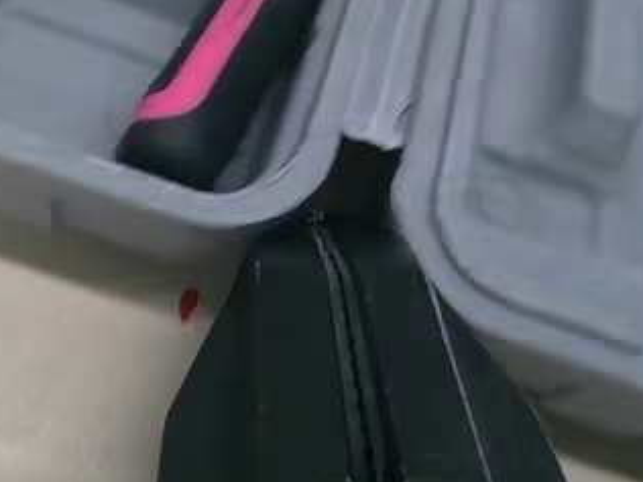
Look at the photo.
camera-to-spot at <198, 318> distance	3.8 inches
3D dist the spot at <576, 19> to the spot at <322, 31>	1.9 inches
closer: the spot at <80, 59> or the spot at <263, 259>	the spot at <263, 259>
